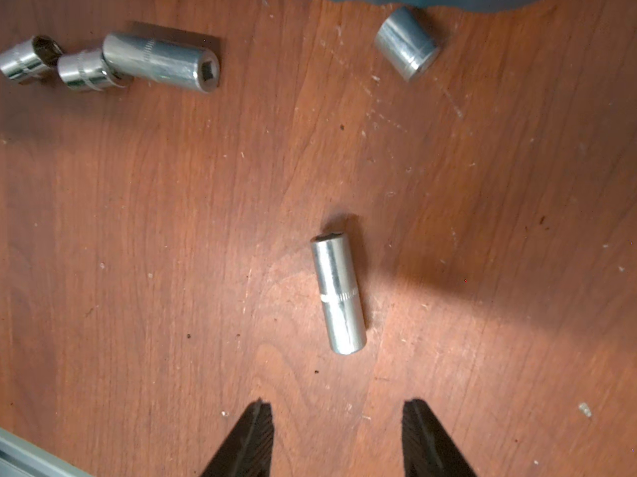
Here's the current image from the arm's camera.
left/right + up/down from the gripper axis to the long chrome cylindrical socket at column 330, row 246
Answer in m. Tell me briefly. You'd move 0.007 meters to the left and 0.023 meters up.
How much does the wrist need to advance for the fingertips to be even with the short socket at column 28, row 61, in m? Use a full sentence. Ignoring sideways offset, the short socket at column 28, row 61 is ahead of the fingertips along the gripper's axis by 0.114 meters.
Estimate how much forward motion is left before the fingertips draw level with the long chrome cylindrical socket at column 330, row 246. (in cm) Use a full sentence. The fingertips would draw even with the long chrome cylindrical socket at column 330, row 246 after a forward move of 5.7 centimeters.
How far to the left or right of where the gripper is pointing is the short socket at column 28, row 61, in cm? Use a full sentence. The side offset from the fingertips to the short socket at column 28, row 61 works out to 15.3 centimeters to the left.
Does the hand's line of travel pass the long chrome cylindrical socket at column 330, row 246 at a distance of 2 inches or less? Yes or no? yes
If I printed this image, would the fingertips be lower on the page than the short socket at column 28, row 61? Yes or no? Yes.
